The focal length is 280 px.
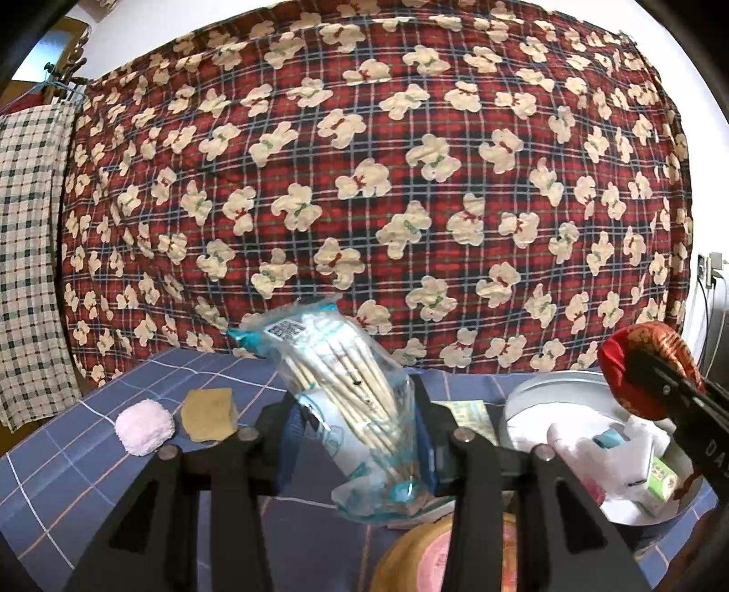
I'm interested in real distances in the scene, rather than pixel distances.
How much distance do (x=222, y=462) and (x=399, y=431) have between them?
0.217ft

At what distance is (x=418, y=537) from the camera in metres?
0.122

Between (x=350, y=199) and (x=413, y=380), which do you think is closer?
(x=413, y=380)

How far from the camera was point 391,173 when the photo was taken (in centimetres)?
35.3

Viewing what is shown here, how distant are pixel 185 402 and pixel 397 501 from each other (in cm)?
27.5

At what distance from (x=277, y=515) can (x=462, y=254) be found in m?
0.390

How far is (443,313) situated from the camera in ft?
1.352

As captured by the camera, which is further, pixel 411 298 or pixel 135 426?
pixel 411 298

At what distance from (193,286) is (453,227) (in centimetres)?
44.1

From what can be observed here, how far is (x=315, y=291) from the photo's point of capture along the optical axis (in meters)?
0.416

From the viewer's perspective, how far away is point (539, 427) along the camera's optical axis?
263 millimetres

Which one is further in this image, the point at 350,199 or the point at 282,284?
the point at 282,284

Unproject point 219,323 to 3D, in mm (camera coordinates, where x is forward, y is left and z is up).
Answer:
(469, 252, -22)

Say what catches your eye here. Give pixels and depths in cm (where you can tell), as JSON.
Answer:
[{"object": "blue checked cloth", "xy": [69, 465]}, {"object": "round tin", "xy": [524, 400], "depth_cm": 27.7}]

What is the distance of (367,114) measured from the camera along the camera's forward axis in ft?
1.108

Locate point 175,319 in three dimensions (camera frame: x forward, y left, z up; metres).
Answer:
(0.499, 0.383, -0.016)

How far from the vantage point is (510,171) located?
1.094ft

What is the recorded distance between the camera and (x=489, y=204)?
35.4 cm
